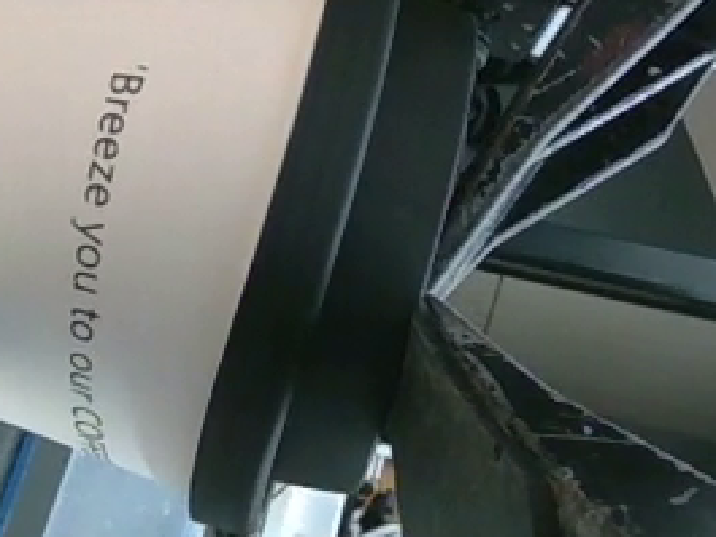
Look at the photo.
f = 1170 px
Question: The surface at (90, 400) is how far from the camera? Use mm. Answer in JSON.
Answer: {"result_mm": 141}

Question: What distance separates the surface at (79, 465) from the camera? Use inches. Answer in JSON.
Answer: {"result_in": 18.9}

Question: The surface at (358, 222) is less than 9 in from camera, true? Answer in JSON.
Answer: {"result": true}

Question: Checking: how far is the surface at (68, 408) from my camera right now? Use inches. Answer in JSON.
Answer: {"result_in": 5.7}

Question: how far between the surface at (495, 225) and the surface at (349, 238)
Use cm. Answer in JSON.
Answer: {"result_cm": 8.1}

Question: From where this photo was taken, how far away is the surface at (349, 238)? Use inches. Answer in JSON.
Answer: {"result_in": 5.2}

